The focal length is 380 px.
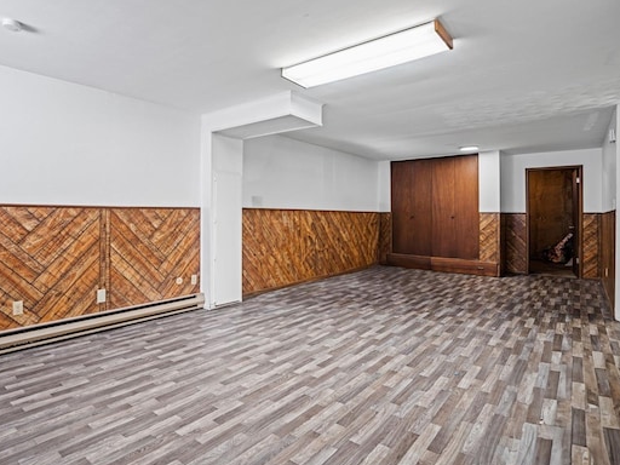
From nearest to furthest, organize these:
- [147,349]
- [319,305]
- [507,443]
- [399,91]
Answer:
[507,443] < [147,349] < [399,91] < [319,305]

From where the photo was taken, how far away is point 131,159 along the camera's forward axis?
13.6ft

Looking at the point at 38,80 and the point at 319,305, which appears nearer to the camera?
the point at 38,80

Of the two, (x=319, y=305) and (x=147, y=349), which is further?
(x=319, y=305)

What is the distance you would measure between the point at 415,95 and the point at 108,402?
390cm

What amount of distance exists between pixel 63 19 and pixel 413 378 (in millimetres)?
3441

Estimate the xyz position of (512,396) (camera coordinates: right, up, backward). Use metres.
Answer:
(1.29, -1.05, -2.61)

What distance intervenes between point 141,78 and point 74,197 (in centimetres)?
136

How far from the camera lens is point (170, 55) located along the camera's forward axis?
301 centimetres

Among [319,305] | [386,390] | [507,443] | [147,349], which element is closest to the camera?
[507,443]

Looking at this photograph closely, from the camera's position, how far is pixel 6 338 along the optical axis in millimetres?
3132

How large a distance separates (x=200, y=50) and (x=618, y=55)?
334 cm

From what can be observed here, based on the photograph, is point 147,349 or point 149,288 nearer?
point 147,349

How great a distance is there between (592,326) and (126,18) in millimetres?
5134

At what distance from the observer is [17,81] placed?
322 cm

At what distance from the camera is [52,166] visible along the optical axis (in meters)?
3.49

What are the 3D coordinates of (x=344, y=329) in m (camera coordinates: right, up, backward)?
(0.34, -1.00, -4.01)

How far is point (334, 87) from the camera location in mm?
3849

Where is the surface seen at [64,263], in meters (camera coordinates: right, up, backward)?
(-2.39, -0.30, -3.57)

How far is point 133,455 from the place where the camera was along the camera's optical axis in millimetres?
1838

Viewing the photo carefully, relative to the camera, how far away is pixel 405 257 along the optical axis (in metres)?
9.00

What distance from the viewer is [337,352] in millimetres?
3325

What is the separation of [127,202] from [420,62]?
3.25m
